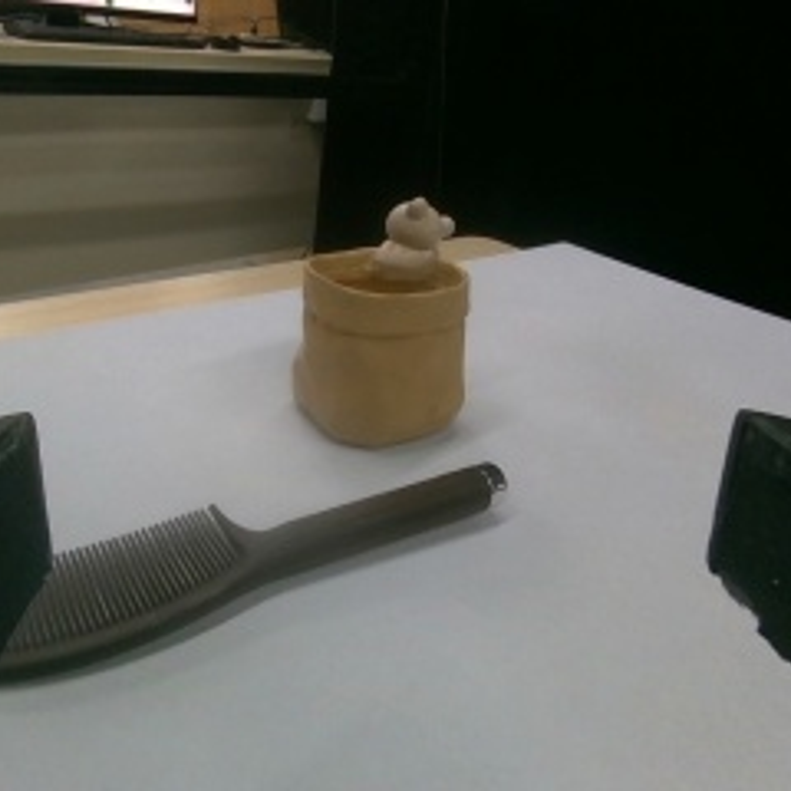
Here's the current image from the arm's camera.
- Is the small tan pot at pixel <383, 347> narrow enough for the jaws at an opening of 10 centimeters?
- Yes.
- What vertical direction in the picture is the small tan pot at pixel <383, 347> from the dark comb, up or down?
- Up.
